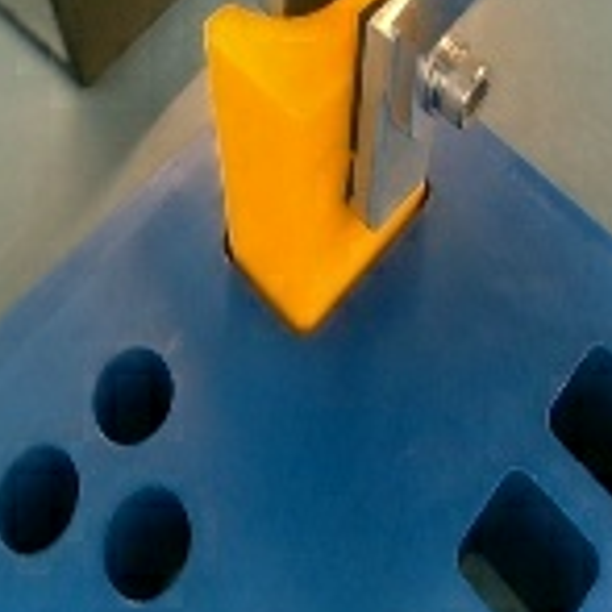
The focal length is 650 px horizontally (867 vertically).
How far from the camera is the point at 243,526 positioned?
13.9 centimetres

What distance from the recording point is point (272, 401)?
5.93 inches

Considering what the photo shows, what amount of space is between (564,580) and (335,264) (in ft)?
0.25

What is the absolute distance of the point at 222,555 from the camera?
5.38 inches

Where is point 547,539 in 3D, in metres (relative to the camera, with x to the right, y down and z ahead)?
(0.055, 0.040, 0.148)

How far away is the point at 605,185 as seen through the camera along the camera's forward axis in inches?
9.27

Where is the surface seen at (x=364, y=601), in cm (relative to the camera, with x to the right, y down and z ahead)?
(1.2, 4.4, 13.2)

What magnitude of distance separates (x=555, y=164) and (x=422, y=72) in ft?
0.49

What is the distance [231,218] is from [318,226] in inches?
1.07

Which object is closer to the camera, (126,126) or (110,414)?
(110,414)

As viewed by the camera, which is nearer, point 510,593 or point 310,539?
point 310,539

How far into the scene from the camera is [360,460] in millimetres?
144

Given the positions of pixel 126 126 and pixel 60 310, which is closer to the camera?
pixel 60 310

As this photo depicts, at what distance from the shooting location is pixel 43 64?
266mm

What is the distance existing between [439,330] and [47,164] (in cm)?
16.3

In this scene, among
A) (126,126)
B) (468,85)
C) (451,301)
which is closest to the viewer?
(468,85)

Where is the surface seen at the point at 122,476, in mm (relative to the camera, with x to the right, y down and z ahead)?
(-40, 28, 144)

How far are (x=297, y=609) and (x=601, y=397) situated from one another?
0.285 feet

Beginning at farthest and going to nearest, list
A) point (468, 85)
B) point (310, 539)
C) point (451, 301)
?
1. point (451, 301)
2. point (310, 539)
3. point (468, 85)

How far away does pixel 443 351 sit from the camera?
6.12 inches

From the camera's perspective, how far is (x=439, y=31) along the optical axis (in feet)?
0.36

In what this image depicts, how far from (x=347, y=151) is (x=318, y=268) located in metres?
0.02

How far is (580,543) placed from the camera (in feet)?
0.45
